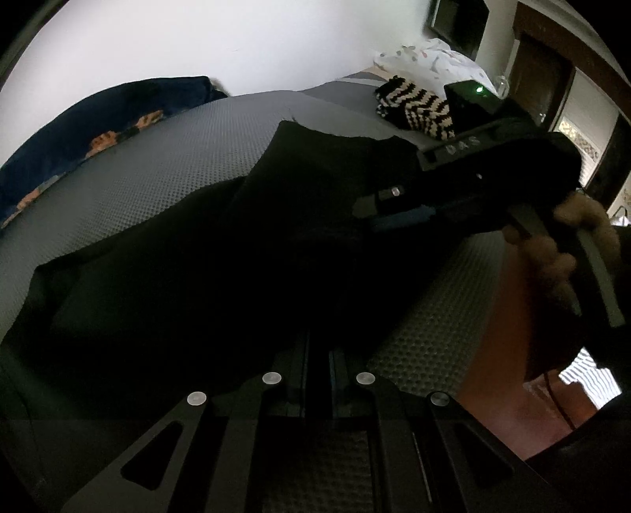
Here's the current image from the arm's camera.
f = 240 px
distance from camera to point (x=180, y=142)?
11.4 inches
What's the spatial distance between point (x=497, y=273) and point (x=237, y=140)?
14.5 inches
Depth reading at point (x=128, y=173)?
9.4 inches
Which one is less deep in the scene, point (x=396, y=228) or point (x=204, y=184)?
point (x=396, y=228)
